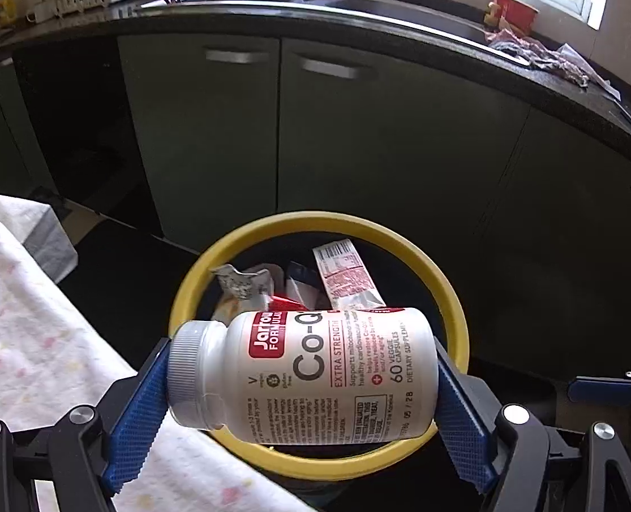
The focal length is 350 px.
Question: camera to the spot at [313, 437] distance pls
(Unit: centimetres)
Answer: Depth: 9.5 centimetres.

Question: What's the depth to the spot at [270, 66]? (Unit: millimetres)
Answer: About 520 millimetres from the camera.

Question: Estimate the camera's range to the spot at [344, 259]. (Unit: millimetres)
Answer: Maybe 299 millimetres.

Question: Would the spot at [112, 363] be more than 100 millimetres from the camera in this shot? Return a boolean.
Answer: true

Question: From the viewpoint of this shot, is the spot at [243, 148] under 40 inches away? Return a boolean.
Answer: true

